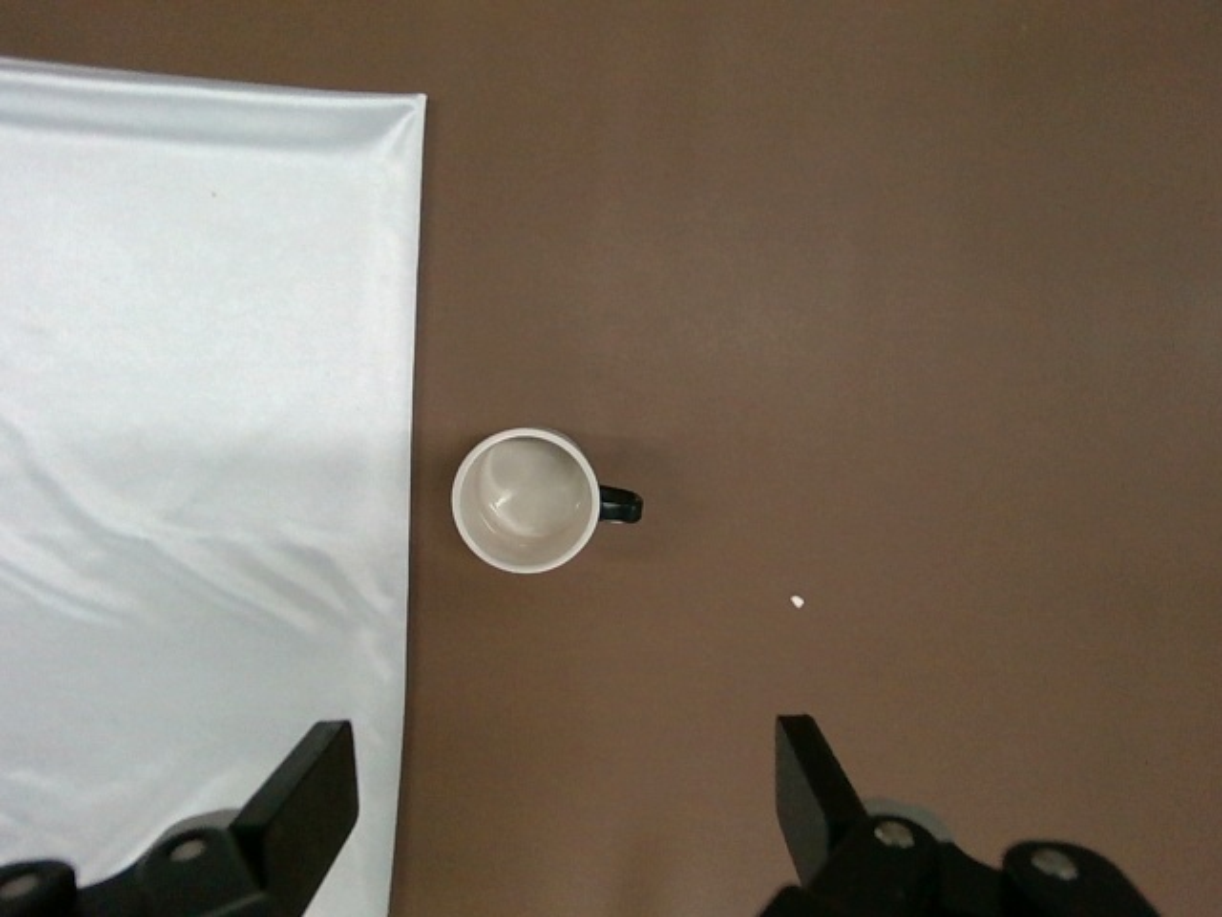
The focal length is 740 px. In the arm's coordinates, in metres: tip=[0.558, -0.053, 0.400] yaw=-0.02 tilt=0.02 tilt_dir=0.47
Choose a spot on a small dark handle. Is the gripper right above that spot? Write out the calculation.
Small dark handle: pixel (621, 505)
Spot straight below the gripper: (586, 496)
Offset right in the image ≈ 0.023 m
Offset up in the image ≈ -0.006 m
Image right, in the arm's axes = (cos(yaw), sin(yaw)) = (cos(-0.02), sin(-0.02)) = (1.000, -0.020)
Image up, in the arm's axes = (-sin(yaw), cos(yaw)) = (0.020, 1.000)
Move = offset right * image right + offset up * image up = 0.023 * (1.000, -0.020) + (-0.006) * (0.020, 1.000) = (0.023, -0.006) m
Goal = tip + move = (0.558, -0.053) + (0.023, -0.006) = (0.581, -0.059) m
Distance to move = sqrt(0.023^2 + (-0.006)^2) = 0.024 m
Lined up (within 0.02 m)? 0.024 >= 0.02, so no
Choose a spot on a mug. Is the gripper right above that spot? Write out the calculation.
Mug: pixel (527, 497)
Spot straight below the gripper: (586, 496)
Offset right in the image ≈ -0.045 m
Offset up in the image ≈ -0.010 m
Image right, in the arm's axes = (cos(yaw), sin(yaw)) = (cos(-0.02), sin(-0.02)) = (1.000, -0.020)
Image up, in the arm's axes = (-sin(yaw), cos(yaw)) = (0.020, 1.000)
Move = offset right * image right + offset up * image up = -0.045 * (1.000, -0.020) + (-0.010) * (0.020, 1.000) = (-0.045, -0.009) m
Goal = tip + move = (0.558, -0.053) + (-0.045, -0.009) = (0.513, -0.062) m
Distance to move = sqrt((-0.045)^2 + (-0.009)^2) = 0.046 m
Lined up (within 0.02 m)? 0.046 >= 0.02, so no
